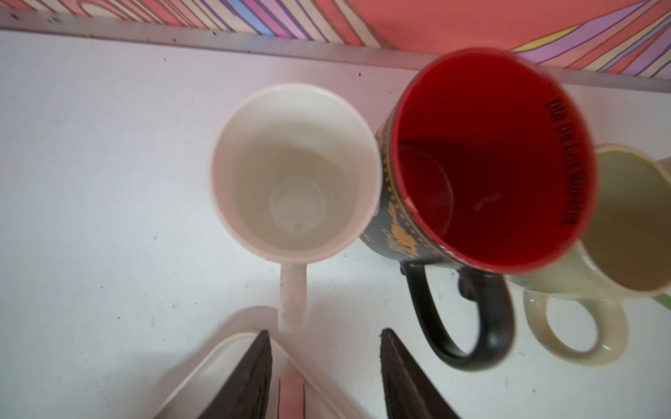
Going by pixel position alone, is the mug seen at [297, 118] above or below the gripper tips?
above
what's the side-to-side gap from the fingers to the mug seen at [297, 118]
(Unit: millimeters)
left 12 millimeters
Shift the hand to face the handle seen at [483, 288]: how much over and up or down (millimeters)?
right 78 millimeters; up 5 millimeters
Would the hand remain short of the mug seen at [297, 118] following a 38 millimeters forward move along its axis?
yep
